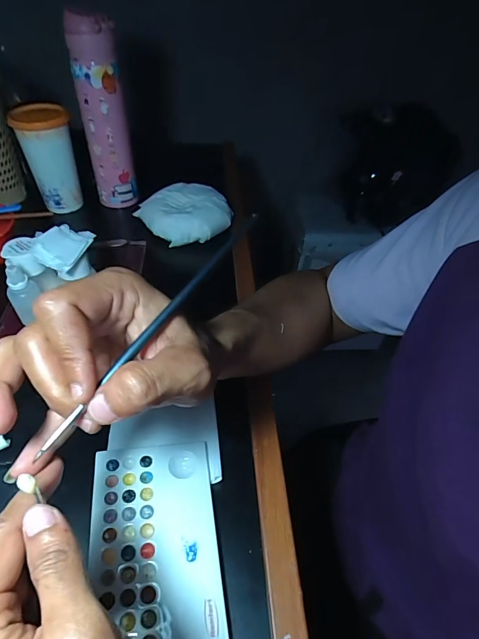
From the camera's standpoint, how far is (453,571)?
0.939 feet

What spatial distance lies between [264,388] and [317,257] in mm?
854

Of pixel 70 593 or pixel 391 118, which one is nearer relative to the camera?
pixel 70 593

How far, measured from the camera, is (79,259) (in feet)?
1.270

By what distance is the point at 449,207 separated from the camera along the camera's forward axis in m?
0.306

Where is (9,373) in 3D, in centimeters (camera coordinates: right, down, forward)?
(-11.3, 2.7, 17.2)

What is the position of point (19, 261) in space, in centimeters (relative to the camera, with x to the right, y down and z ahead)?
(-23.1, -5.9, 38.0)

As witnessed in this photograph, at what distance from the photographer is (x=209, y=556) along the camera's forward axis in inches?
9.56

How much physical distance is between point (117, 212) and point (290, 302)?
0.368m

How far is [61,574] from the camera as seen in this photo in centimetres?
13.6

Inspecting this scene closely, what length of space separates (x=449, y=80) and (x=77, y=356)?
124.5 centimetres

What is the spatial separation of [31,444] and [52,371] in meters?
0.049

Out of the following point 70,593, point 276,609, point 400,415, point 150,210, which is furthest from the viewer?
point 150,210

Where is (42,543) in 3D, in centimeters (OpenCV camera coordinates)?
(-8.8, 10.0, 14.7)

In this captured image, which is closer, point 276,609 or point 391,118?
point 276,609

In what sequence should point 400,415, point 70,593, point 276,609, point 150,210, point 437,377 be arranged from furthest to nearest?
1. point 150,210
2. point 400,415
3. point 437,377
4. point 276,609
5. point 70,593

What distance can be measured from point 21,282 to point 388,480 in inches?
17.19

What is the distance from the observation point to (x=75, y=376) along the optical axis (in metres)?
0.162

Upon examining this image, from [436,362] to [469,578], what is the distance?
0.165 metres

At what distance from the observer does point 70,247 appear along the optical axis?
0.387m

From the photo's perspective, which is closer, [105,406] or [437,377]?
[105,406]

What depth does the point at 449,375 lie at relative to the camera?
0.306 metres

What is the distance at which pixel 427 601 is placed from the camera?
323 millimetres
